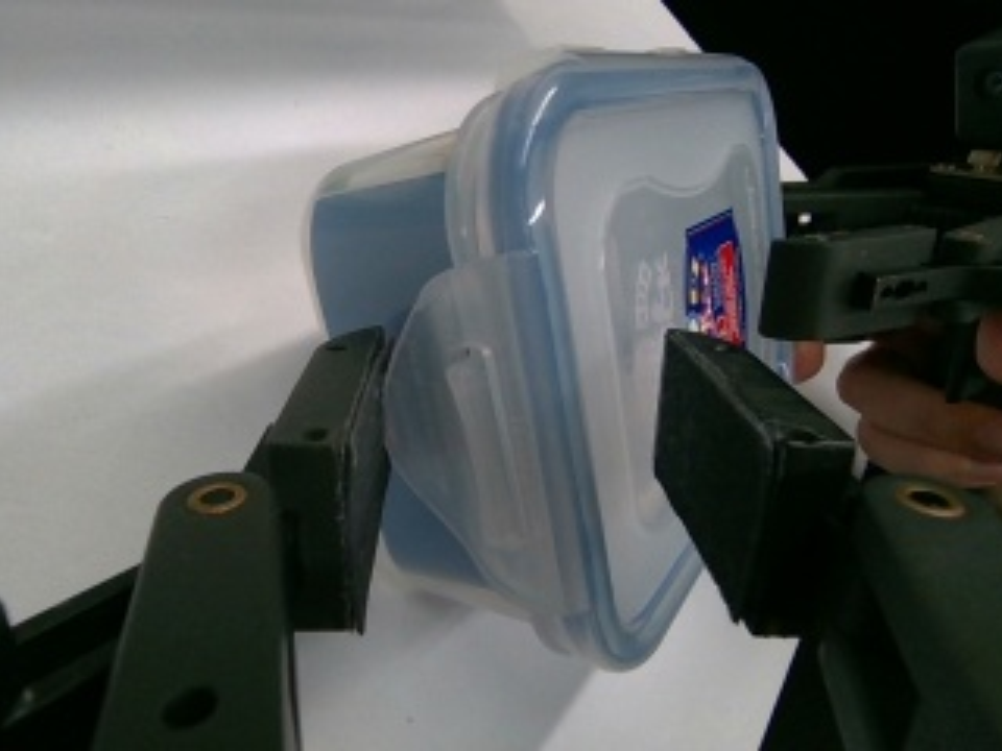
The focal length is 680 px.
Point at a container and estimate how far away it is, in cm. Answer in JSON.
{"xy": [555, 233], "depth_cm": 9.0}
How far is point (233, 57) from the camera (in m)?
0.18
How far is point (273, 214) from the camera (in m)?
0.16
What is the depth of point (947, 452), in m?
0.21
